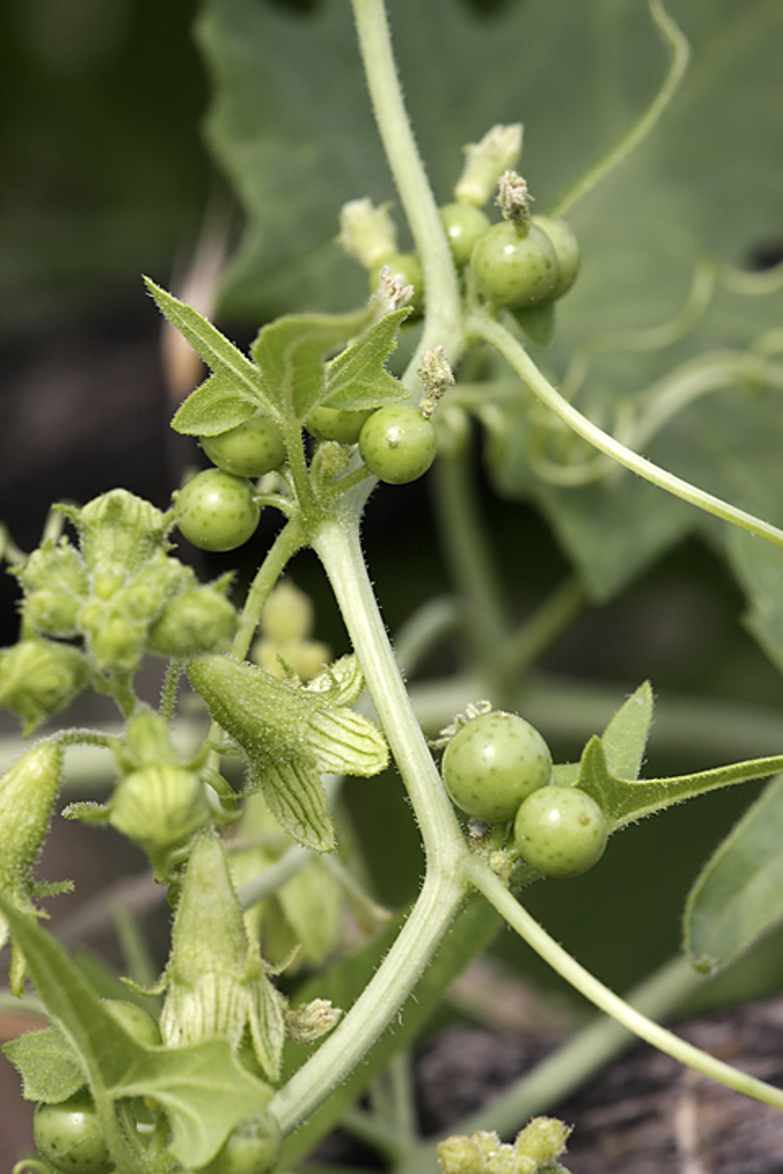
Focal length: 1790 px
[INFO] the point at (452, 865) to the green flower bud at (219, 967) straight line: 1.7 cm.
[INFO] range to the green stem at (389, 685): 11.7 cm.
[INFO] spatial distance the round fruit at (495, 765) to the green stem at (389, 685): 0.9 cm.
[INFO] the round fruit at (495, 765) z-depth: 11.2 cm.
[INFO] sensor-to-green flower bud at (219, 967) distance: 10.9 cm.
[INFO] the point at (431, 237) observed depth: 13.5 cm.
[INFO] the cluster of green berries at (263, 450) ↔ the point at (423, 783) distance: 2.4 cm.
